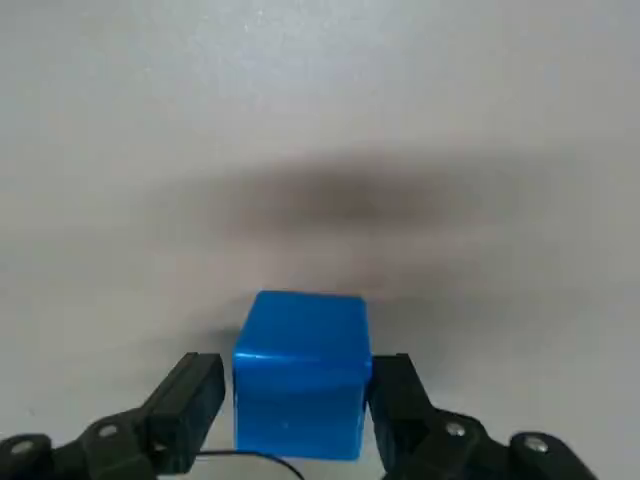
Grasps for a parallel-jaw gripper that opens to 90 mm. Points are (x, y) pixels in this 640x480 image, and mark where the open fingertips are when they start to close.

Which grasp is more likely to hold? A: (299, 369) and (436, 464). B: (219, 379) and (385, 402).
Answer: B

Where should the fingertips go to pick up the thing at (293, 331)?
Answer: [[223, 354], [385, 368]]

